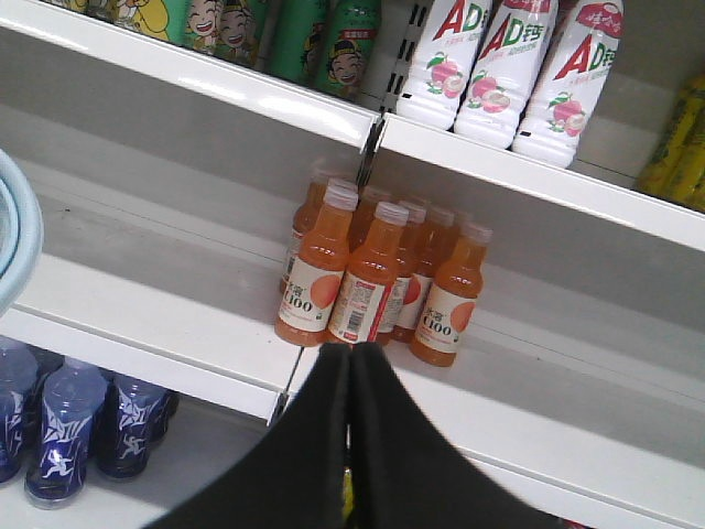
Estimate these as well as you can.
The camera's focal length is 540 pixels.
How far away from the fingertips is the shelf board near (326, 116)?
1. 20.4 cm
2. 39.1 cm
2
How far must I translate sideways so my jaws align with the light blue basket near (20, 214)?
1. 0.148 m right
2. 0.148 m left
2
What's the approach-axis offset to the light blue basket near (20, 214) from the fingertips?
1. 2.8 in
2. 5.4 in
2
